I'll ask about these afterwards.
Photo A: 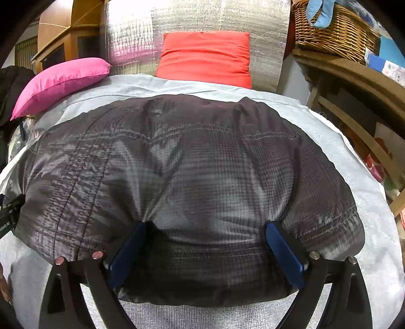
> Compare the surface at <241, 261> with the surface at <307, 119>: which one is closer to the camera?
The surface at <241, 261>
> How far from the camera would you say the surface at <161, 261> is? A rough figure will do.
3in
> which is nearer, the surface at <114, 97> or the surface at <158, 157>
The surface at <158, 157>
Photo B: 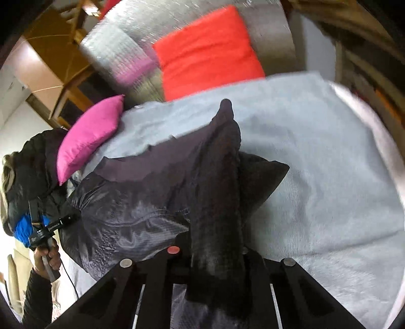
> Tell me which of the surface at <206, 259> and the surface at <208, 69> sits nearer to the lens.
The surface at <206, 259>
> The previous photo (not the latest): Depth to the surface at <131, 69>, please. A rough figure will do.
25in
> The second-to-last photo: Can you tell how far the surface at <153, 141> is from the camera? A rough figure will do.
5in
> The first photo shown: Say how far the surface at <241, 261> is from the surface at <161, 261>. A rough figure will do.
2in
